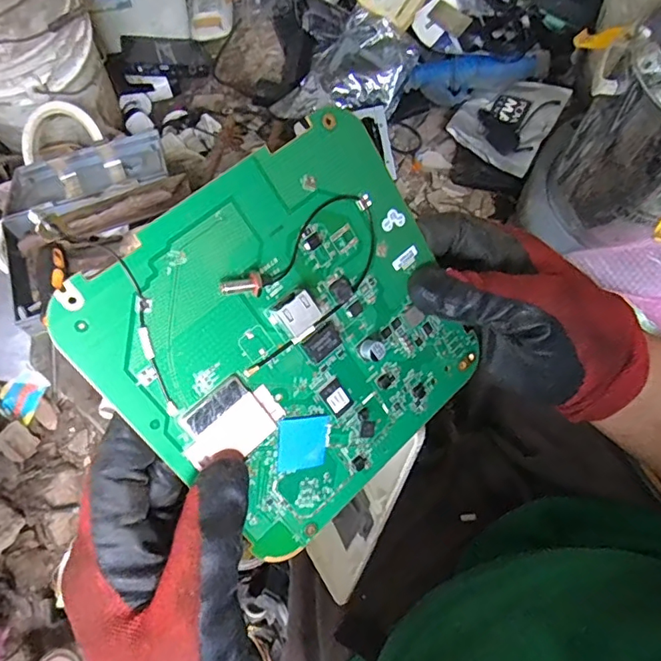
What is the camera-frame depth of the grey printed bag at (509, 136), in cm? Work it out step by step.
Opposite edges: (549, 84), (499, 170)
Physical size parallel to the image plane ≈ 20.8 cm
Apparent size = sqrt((549 - 499)^2 + (170 - 84)^2) = 99 px
Focal length ≈ 500 px
Distance = focal length * physical size / apparent size = 500 * 20.8 / 99 = 105.1 cm
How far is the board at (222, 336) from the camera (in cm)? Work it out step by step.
Opposite edges: (119, 417), (414, 216)
Physical size parallel to the image plane ≈ 17.4 cm
Apparent size = sqrt((414 - 119)^2 + (417 - 216)^2) = 357 px
Distance = focal length * physical size / apparent size = 500 * 17.4 / 357 = 24.4 cm
